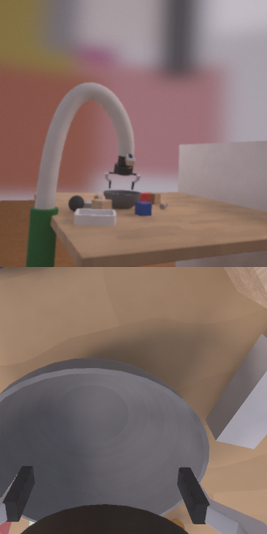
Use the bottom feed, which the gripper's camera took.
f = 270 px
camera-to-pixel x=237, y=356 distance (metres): 0.21
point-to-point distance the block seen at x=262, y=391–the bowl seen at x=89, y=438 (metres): 0.14
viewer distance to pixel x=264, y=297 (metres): 0.14
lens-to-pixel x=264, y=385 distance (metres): 0.19
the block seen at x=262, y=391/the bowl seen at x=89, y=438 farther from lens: bowl
